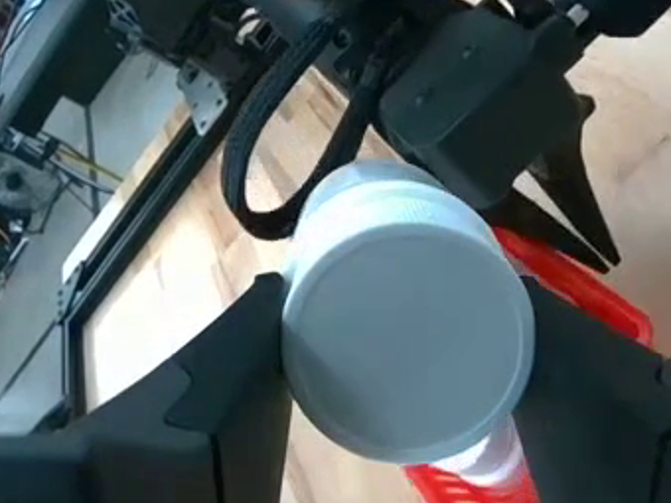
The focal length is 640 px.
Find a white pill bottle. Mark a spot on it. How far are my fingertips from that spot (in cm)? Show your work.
Where the fingertips would meet: pixel (398, 305), depth ≈ 11.0 cm
White pill bottle: pixel (403, 316), depth ≈ 8.8 cm
Ahead = object depth - fingertip depth = 8.8 - 11.0 = -2.2 cm
Right of the fingertips ≈ -0.1 cm
Down from the fingertips ≈ -0.2 cm
Total distance = sqrt(ahead^2 + right^2 + down^2) = sqrt((-2.2)^2 + (-0.1)^2 + (-0.2)^2) = 2.2 cm
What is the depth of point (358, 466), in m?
0.37
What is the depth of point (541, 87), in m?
0.18
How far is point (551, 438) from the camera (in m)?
0.08
